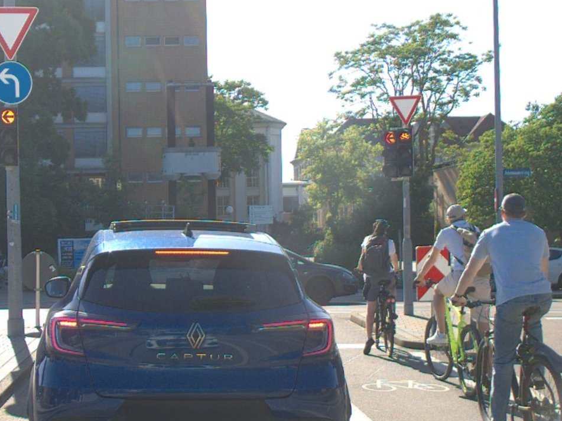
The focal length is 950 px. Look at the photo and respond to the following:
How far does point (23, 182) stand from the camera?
5131 cm

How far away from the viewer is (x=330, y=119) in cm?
7301

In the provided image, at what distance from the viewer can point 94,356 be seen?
15.8 feet

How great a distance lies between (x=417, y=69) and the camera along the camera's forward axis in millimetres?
67656

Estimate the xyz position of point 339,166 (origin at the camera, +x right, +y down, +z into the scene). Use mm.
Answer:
(4585, -3345, 76935)

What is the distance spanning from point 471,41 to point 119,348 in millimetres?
68214

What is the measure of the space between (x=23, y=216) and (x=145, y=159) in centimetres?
2724

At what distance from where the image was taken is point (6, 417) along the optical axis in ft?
25.6

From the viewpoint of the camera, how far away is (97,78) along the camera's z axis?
7887cm

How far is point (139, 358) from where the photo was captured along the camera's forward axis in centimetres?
479

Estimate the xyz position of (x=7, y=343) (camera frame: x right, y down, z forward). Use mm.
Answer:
(-3623, 1681, 12369)

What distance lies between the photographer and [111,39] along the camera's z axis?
78.8 m

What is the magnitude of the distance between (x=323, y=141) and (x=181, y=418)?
75816 millimetres

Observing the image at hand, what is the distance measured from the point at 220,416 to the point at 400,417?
3.79 meters

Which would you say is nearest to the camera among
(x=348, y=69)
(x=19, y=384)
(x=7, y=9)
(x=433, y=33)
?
(x=19, y=384)

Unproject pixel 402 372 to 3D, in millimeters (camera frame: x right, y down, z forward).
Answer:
(1381, 1764, 11069)

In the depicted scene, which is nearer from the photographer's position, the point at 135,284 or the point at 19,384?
the point at 135,284

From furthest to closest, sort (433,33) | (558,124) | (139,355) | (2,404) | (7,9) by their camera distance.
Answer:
(433,33)
(558,124)
(7,9)
(2,404)
(139,355)

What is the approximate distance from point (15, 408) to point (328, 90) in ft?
204

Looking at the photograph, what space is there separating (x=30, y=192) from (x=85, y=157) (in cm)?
2659

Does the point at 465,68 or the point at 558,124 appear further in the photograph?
the point at 465,68

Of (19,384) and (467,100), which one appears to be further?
(467,100)

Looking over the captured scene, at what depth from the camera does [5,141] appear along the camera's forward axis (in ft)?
172
